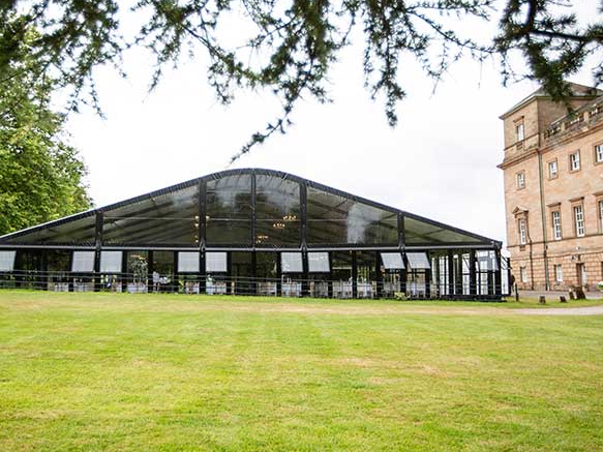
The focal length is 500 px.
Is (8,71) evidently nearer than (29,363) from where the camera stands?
Yes

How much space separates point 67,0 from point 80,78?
634 millimetres

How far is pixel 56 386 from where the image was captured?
216 inches

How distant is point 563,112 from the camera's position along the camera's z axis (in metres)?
4.13

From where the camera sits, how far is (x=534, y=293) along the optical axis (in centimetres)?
3867

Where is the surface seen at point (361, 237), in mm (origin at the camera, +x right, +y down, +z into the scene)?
(3050, 618, 26058)

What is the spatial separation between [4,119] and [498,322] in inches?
504

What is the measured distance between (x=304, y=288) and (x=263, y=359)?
18223mm

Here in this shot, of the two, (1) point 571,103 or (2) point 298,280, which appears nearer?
(1) point 571,103

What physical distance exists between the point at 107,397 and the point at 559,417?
4.69m

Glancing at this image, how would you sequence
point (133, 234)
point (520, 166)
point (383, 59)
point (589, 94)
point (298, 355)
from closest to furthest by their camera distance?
point (589, 94) < point (383, 59) < point (298, 355) < point (133, 234) < point (520, 166)

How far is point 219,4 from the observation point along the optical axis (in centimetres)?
459

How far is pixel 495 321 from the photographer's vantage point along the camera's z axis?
13962mm

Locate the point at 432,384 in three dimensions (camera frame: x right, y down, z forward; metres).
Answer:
(1.64, 2.00, 6.35)

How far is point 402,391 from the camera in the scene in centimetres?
596

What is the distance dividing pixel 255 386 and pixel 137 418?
164 centimetres

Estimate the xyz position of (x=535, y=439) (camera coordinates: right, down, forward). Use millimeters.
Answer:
(2068, 1901, 4532)

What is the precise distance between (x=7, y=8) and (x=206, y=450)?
3836 mm

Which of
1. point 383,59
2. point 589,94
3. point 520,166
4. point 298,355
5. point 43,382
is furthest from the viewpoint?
point 520,166

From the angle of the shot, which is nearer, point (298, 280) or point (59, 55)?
point (59, 55)

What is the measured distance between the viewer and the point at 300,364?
23.7 feet

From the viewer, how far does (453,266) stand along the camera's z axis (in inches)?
1053

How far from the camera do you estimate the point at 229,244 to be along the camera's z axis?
2570 centimetres
